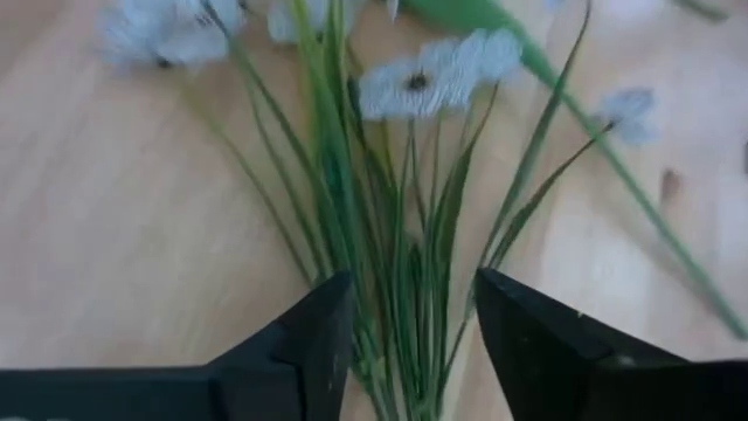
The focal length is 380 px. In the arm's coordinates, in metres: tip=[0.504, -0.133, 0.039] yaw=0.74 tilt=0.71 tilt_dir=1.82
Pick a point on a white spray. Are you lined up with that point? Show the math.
White spray: pixel (397, 234)
Spot straight below the gripper: (362, 290)
Error right in the picture: about 0.016 m
Error up in the picture: about 0.023 m
Picture right, in the arm's axes = (cos(yaw), sin(yaw)) = (cos(0.74), sin(0.74)) = (0.738, 0.674)
Picture up, in the arm's axes = (-sin(yaw), cos(yaw)) = (-0.674, 0.738)
Move = error right * picture right + error up * picture up = 0.016 * (0.738, 0.674) + 0.023 * (-0.674, 0.738) = (-0.004, 0.028) m
Target = tip + move = (0.504, -0.133) + (-0.004, 0.028) = (0.500, -0.105) m
Distance to move = sqrt((-0.004)^2 + 0.028^2) = 0.028 m
Lined up (within 0.02 m)? 0.028 >= 0.02, so no
